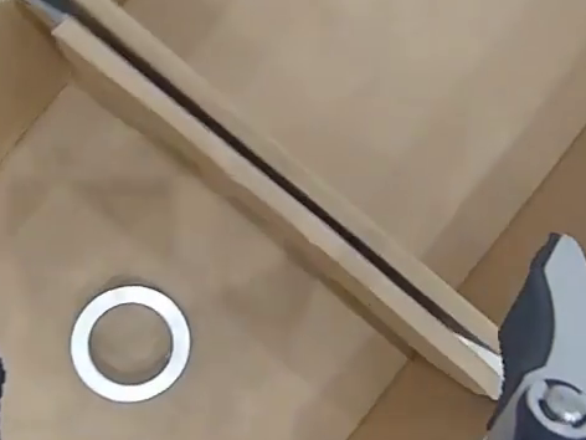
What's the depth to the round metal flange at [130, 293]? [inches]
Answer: approximately 9.9 inches
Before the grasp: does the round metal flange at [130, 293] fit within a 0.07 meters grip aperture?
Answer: yes
